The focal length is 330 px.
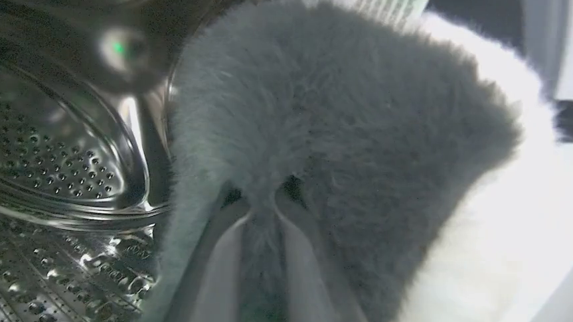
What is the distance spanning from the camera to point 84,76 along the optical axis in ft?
1.261

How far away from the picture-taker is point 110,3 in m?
0.355

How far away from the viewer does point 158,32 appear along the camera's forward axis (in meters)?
0.392

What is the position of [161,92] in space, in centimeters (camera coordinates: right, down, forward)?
(-16.9, -9.1, 42.4)

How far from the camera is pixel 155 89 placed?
0.421m

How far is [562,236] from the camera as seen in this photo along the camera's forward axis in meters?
0.202

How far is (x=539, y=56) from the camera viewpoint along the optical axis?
12.3cm

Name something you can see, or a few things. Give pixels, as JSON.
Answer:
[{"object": "toy", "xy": [326, 130]}]

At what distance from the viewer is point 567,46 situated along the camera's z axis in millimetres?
130

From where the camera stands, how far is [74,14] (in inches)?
13.70
